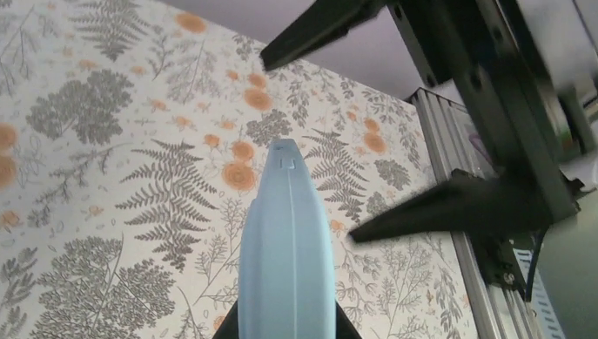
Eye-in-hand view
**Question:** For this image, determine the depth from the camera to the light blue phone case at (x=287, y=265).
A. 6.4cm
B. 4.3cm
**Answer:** A. 6.4cm

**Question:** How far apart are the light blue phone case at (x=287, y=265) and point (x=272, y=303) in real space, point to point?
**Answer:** 0.7cm

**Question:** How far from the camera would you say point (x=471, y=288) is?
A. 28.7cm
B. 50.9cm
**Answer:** B. 50.9cm

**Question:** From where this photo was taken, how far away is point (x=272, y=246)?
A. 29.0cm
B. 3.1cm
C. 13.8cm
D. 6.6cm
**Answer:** D. 6.6cm

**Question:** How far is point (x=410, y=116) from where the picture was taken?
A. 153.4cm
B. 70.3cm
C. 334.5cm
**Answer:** B. 70.3cm

